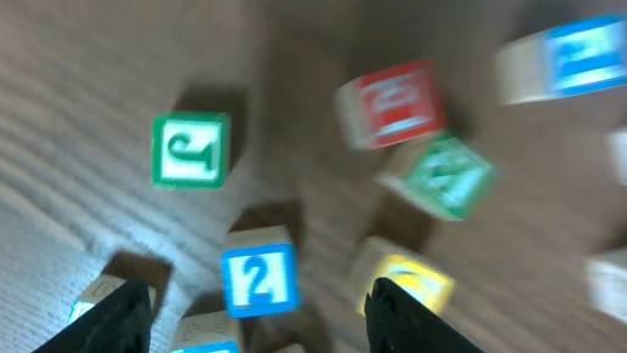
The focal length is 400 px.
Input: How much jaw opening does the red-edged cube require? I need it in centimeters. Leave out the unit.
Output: 3
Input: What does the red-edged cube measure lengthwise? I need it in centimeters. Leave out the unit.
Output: 4
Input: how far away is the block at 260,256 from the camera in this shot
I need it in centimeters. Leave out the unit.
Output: 17
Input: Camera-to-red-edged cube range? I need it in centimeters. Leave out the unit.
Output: 16
